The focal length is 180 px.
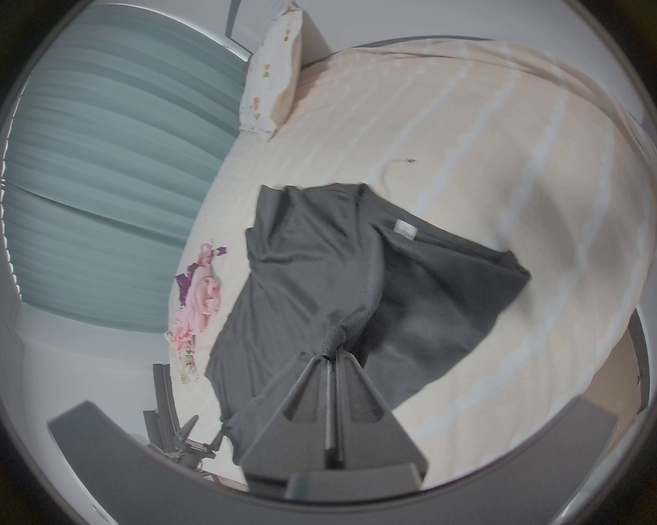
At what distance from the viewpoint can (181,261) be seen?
115.7 cm

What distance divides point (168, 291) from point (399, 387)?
2318 millimetres

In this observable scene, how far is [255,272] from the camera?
313mm

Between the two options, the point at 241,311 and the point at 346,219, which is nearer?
the point at 346,219

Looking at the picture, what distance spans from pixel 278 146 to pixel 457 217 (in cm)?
45.0

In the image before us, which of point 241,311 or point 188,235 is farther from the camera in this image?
point 188,235

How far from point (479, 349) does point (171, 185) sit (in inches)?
70.13

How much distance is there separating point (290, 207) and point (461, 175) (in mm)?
245

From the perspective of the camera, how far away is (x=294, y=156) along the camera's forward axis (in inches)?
13.31

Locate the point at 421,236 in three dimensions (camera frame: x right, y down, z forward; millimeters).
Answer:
(87, -25, 153)

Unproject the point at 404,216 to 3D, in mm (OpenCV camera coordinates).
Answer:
(77, -46, 167)

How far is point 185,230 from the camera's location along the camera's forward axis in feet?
4.37

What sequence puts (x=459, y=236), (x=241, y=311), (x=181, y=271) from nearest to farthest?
(x=459, y=236) → (x=241, y=311) → (x=181, y=271)

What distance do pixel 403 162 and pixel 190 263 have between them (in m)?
1.08

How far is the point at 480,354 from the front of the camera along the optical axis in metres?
0.10

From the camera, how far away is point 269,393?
0.768ft

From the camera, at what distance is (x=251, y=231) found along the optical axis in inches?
13.06

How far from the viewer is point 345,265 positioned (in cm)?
20.1

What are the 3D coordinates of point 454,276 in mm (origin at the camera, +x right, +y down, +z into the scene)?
(103, 11, 125)

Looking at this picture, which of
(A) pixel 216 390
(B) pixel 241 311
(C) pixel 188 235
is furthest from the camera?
(C) pixel 188 235

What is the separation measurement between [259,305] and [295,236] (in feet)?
0.45

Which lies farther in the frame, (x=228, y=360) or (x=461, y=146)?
(x=228, y=360)

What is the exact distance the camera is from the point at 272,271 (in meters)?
0.28
